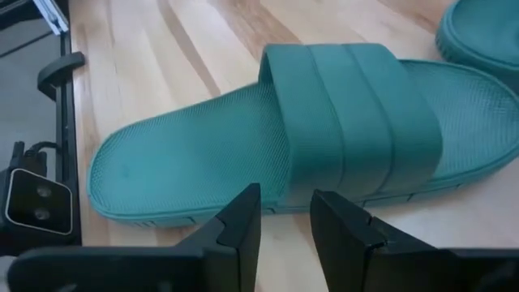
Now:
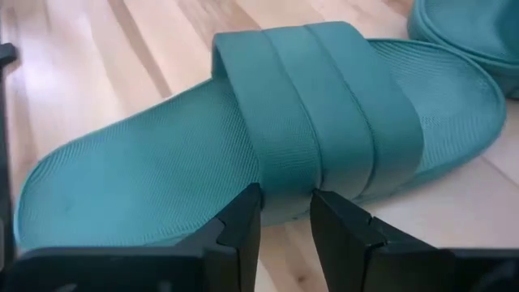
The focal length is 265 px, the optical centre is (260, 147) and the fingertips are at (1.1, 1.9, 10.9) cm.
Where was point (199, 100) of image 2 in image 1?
[245, 98]
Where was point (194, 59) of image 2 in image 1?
[240, 65]
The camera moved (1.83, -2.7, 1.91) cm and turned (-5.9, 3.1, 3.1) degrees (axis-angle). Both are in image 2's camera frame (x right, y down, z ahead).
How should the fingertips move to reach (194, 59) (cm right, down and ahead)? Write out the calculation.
Same point in image 1: (240, 65)
Lens distortion: small
With the camera's turn undone = (240, 65) rotated by (5.9, -3.1, -3.1) degrees = (219, 35)
Parallax in x = 219 − 194 = 25 px
Pixels from centre = 219 − 260 = -41 px
Depth = (focal length × move right − pixels from centre × move ahead) ÷ parallax = (265 × 1.83 − (-41) × 1.91) ÷ 25 = (484.95 − (-78.31)) ÷ 25 = 563.26 ÷ 25 = 22.5 cm
Right of the camera = (x − centre x) × depth ÷ focal length = (194 − 260) × 22.5 ÷ 265 = -5.6 cm
Down from the camera = (y − centre y) × depth ÷ focal length = (59 − 147) × 22.5 ÷ 265 = -7.5 cm
From the fingertips = (right, down, depth) − fingertips = (-5.6, -7.5, 22.5) − (1.1, 1.9, 10.9) = (-6.7, -9.4, 11.6) cm
Between the fingers? no
